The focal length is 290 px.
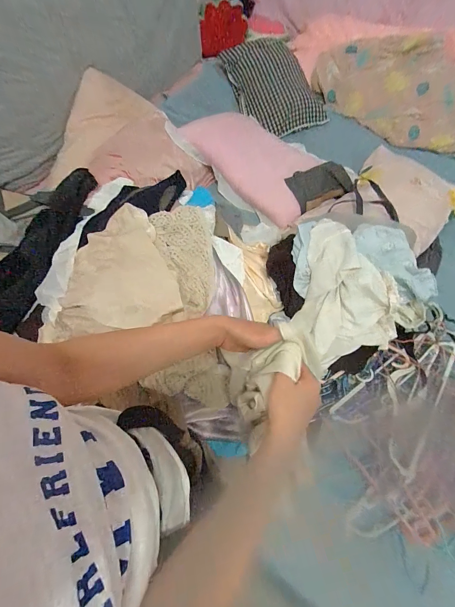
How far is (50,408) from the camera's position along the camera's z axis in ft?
0.832

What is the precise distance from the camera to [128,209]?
81.2 centimetres

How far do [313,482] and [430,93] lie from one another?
5.480 ft

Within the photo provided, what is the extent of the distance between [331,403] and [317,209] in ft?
2.226

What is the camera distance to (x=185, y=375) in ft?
2.344

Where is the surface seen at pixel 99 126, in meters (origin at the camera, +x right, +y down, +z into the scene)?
(-0.560, -0.780, 1.285)

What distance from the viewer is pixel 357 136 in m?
1.410

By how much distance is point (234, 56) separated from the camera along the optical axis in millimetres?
1526

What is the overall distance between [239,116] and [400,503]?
5.002 feet

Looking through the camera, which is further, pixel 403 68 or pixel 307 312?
pixel 403 68

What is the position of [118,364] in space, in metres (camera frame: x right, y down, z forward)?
(-0.138, 0.077, 0.375)

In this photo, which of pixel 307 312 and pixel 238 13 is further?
pixel 238 13

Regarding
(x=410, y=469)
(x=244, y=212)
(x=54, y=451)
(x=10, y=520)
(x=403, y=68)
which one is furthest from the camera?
(x=403, y=68)

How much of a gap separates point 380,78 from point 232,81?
2.507 feet

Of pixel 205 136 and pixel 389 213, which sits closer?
pixel 389 213

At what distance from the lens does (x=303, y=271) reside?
0.807m

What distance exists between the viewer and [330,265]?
0.777 m

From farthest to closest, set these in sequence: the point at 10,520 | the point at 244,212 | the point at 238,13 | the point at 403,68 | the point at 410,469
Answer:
the point at 238,13 → the point at 403,68 → the point at 244,212 → the point at 410,469 → the point at 10,520

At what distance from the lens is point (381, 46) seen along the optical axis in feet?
4.637

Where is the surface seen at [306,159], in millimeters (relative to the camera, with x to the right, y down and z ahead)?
(361, -654, 1274)

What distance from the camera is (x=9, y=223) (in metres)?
1.038

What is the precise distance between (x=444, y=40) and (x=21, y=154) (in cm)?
192.8

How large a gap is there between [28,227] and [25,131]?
1.575 ft
